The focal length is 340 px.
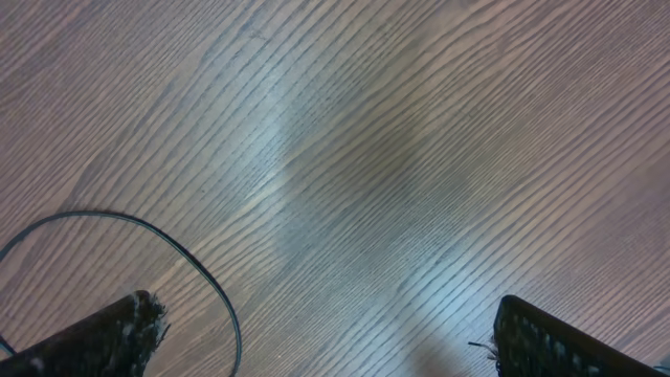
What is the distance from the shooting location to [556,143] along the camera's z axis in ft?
1.036

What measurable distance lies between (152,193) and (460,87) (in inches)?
11.75

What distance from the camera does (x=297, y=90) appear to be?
0.990ft

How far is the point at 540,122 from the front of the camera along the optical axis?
31.2 cm

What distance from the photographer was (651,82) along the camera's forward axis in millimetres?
308

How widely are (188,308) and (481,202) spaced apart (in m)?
0.304

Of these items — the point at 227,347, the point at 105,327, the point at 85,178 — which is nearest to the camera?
the point at 105,327

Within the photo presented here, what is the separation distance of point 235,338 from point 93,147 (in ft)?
0.745

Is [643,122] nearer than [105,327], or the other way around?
[105,327]

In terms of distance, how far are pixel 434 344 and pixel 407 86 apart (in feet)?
0.853

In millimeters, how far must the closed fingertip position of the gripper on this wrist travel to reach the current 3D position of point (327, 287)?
250

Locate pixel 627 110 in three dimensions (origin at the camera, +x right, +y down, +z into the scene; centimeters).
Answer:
(27.4, -7.1, 31.2)

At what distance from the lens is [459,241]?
331mm

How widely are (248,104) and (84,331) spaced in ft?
0.841

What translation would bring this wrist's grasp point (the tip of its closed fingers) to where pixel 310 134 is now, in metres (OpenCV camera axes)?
(-0.019, -0.082, 0.214)

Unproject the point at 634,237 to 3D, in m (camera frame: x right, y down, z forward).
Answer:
(0.302, 0.050, 0.335)

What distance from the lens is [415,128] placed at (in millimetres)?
310

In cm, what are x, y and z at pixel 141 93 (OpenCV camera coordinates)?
(-16.8, -8.3, 29.9)

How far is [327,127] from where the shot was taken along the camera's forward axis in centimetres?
30.8

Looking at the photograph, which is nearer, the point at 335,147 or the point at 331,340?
the point at 335,147

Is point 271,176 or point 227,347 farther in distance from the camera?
point 227,347

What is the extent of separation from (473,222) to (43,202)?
40.7cm

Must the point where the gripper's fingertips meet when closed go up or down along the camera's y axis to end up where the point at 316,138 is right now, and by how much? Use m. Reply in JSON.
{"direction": "up", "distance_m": 0.079}

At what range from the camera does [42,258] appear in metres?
0.323

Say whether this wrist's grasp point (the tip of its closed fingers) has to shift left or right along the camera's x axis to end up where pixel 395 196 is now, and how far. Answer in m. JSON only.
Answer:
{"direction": "right", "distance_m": 0.060}

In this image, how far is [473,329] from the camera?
0.349m

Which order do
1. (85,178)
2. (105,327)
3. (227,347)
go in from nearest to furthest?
(105,327) → (85,178) → (227,347)
